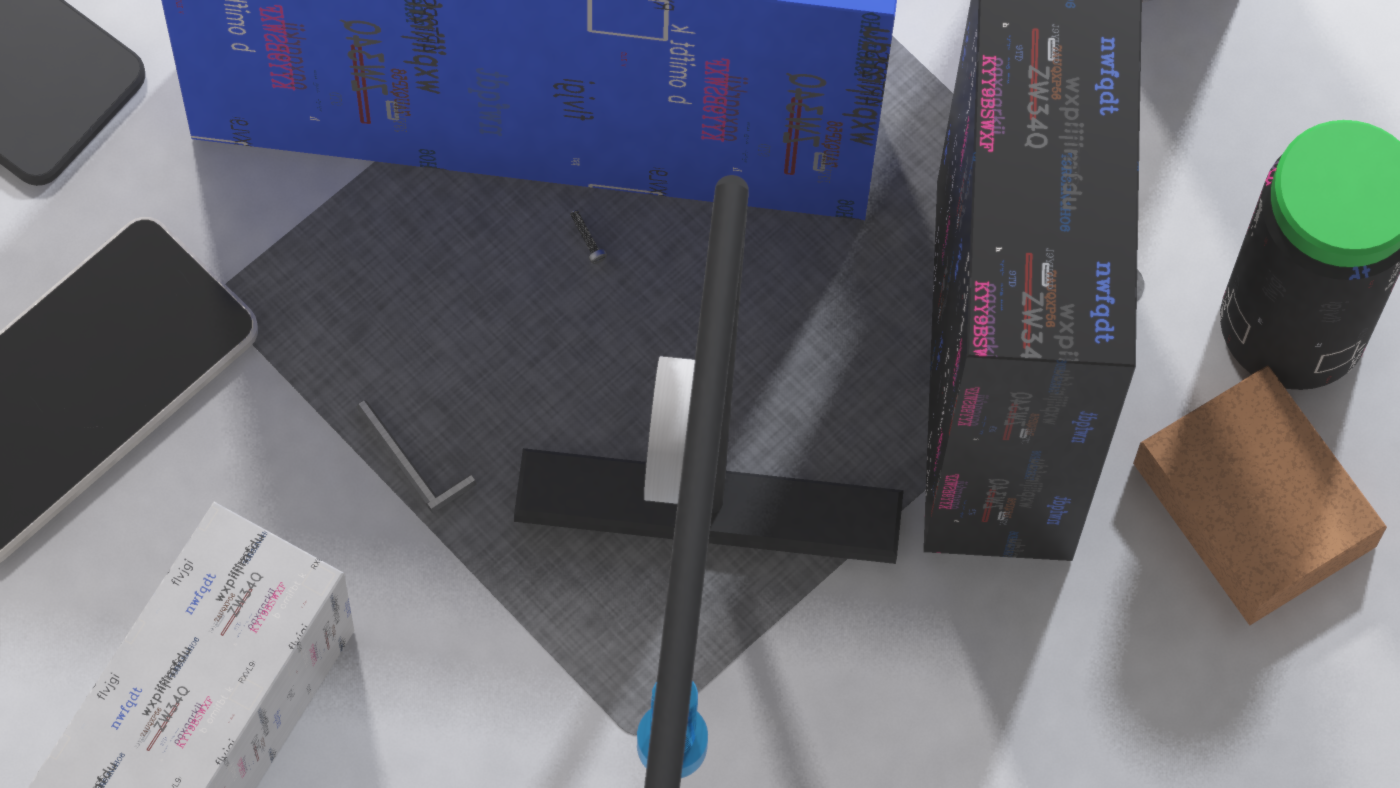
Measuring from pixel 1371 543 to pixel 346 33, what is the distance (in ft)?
1.551

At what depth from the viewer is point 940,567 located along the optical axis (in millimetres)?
1702

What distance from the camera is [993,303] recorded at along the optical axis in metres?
1.509

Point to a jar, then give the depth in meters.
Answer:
(1317, 256), 1.611 meters

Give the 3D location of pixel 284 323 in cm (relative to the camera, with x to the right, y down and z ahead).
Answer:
(-17.7, -3.0, 173.5)

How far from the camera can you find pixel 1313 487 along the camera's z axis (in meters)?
1.691

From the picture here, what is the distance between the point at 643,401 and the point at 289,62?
20.6cm

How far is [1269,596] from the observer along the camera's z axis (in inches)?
65.85

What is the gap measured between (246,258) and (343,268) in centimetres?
4.2

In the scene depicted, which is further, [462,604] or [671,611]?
[462,604]

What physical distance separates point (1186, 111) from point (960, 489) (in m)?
0.246

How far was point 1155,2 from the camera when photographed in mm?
1802

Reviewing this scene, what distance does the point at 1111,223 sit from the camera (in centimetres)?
152.2

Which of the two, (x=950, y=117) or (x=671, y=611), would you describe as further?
(x=950, y=117)

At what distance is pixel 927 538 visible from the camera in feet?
5.534

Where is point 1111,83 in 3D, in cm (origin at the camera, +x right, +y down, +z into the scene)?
(15.6, -11.7, 154.4)

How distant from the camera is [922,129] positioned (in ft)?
5.825

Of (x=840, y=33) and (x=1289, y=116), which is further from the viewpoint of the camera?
(x=1289, y=116)
